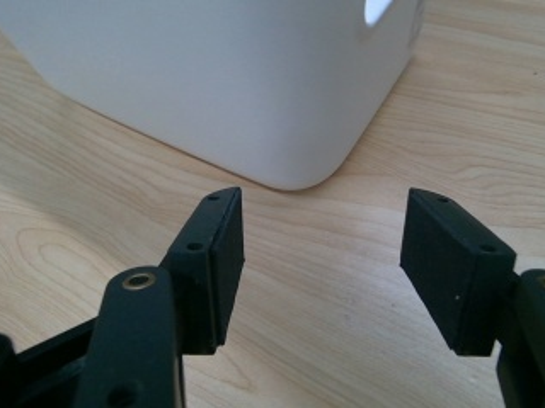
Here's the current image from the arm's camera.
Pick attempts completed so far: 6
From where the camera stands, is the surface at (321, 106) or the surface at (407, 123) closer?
surface at (321, 106)
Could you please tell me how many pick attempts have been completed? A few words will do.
6 pick attempts
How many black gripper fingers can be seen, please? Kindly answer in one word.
Two
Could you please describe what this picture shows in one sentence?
A white container with rounded corners sits on a light wood-grain surface, with two black gripper fingers in the foreground.
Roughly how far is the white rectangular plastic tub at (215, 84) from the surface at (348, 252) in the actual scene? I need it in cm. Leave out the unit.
10.4
